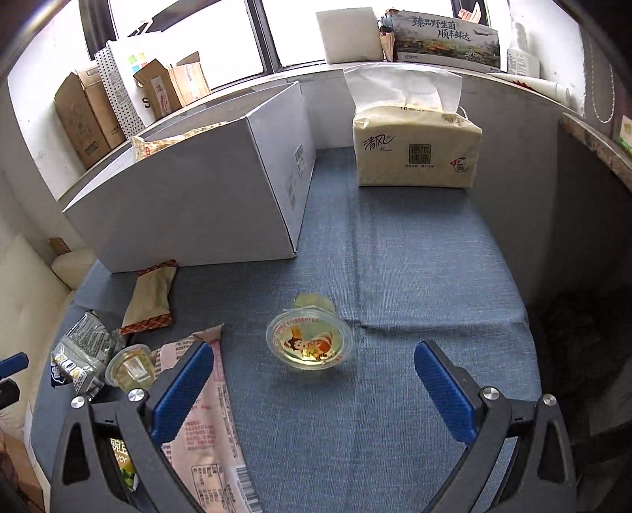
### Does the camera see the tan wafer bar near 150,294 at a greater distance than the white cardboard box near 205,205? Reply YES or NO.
YES

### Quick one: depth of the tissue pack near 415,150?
In this image, the depth of the tissue pack near 415,150 is roughly 0.202 m.

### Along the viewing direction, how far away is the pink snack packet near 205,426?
Along the camera's viewing axis, the pink snack packet near 205,426 is 0.110 m out.

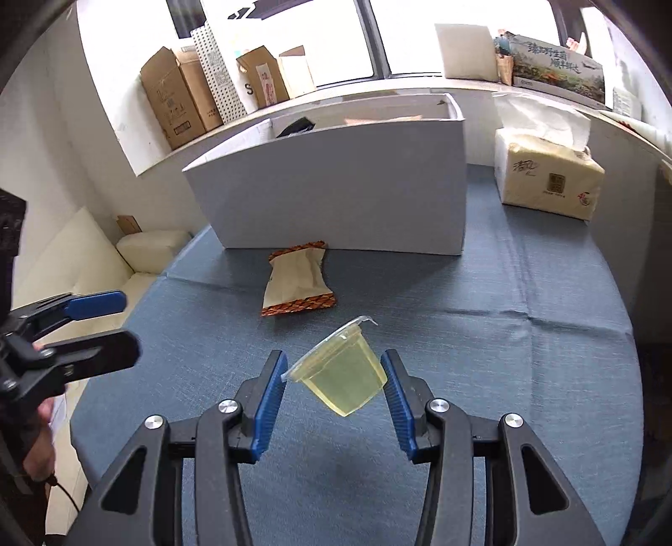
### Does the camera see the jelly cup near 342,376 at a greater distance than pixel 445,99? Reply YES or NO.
NO

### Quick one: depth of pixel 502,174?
In this image, the depth of pixel 502,174 is roughly 0.227 m.

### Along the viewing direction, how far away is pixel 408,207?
Along the camera's viewing axis, pixel 408,207 is 0.193 m out.

